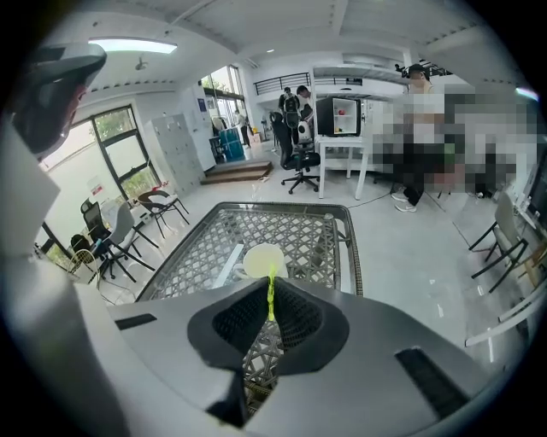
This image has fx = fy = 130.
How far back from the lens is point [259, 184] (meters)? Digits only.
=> 2.270
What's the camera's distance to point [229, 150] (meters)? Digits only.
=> 3.437
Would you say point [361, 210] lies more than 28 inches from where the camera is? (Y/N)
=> Y
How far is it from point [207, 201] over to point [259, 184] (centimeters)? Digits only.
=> 97.6
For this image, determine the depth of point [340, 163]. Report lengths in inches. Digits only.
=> 82.0
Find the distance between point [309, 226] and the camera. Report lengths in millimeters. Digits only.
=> 443
